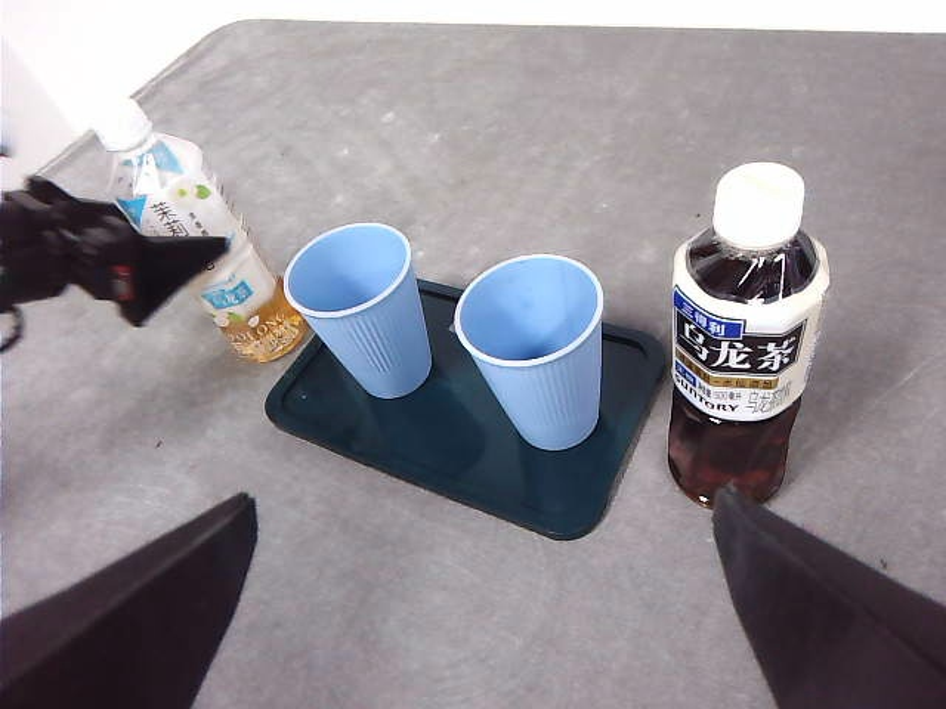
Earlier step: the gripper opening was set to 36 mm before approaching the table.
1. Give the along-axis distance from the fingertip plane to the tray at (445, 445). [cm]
approximately 28.8 centimeters
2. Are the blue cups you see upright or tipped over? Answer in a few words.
Both upright.
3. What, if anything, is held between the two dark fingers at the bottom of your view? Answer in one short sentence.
Nothing is held between those two fingers.
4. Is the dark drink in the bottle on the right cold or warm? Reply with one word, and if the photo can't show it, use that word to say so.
Unknown
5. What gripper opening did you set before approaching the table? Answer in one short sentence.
The gripper opening was set to 36 mm.
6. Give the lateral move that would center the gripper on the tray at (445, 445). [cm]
left 2.6 centimeters
